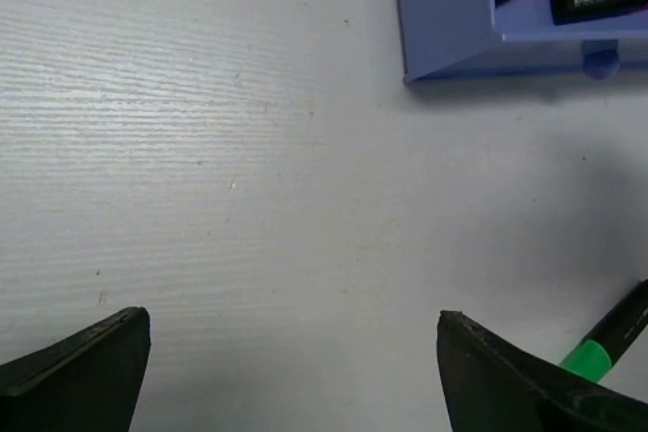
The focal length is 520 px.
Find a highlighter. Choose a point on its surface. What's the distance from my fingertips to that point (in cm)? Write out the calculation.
Where the fingertips would meet: at (290, 321), depth ~ 14.9 cm
Highlighter: at (601, 349), depth ~ 34.7 cm
Forward = object depth - fingertip depth = 34.7 - 14.9 = 19.8 cm
Right of the fingertips ~ 20.3 cm
Down from the fingertips ~ 4.2 cm
Distance = sqrt(forward**2 + right**2 + down**2) = sqrt(19.8**2 + 20.3**2 + 4.2**2) = 28.7 cm
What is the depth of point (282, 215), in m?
0.268
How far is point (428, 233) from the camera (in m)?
0.303
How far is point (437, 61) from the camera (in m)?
0.261
